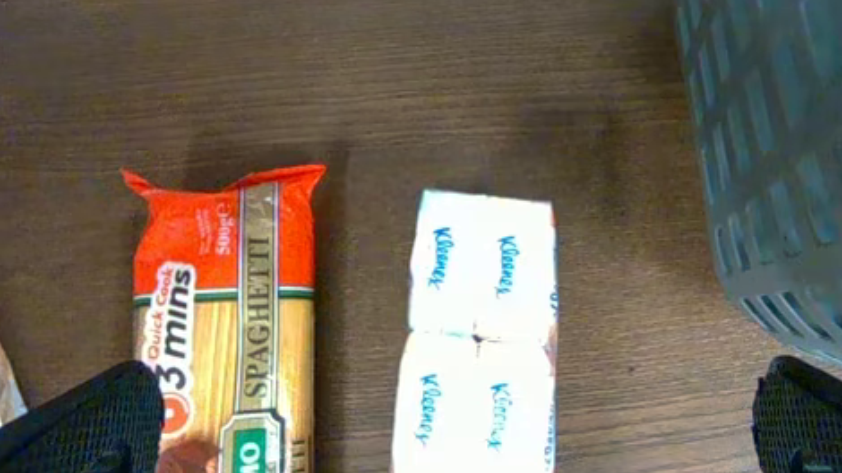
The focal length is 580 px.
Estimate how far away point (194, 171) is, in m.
0.315
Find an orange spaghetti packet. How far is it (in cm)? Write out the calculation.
Location: (231, 328)
Edge pixels: (135, 336), (314, 336)
Apparent size = 314 - 135 = 179 px
Real size: about 7.9 cm
Depth = focal length * real size / apparent size = 580 * 7.9 / 179 = 25.6 cm
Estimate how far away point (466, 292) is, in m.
0.214
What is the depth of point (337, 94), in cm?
32.3
